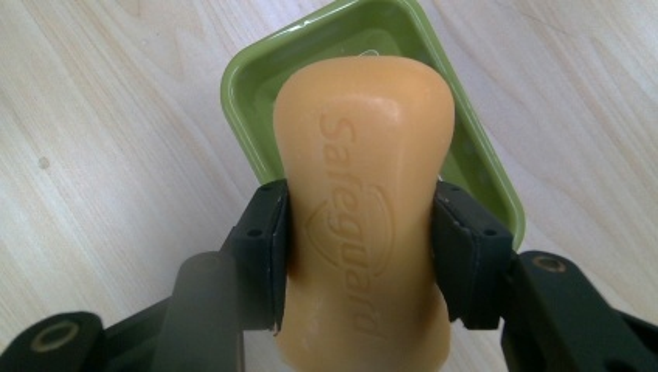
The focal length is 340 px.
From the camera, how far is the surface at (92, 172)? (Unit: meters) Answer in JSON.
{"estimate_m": 0.178}
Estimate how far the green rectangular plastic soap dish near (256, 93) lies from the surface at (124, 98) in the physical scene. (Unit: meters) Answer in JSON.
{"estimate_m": 0.077}
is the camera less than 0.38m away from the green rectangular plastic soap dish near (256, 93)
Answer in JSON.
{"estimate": true}
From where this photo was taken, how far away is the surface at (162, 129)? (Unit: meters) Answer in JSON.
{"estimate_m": 0.176}
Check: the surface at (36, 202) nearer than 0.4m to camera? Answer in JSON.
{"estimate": true}
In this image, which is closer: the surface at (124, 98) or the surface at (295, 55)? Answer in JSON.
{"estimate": "surface at (295, 55)"}
